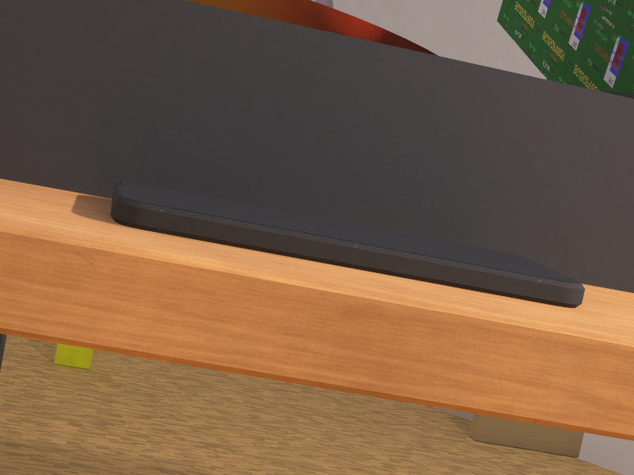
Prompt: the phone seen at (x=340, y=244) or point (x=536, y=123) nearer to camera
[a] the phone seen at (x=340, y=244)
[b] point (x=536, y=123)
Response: [a]

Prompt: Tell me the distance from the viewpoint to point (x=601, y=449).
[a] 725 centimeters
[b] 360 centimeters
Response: [b]

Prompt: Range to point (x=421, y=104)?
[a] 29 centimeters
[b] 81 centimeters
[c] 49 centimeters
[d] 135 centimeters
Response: [c]

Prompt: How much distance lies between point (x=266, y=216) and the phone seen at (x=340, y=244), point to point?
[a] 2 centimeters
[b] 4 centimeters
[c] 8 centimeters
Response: [b]

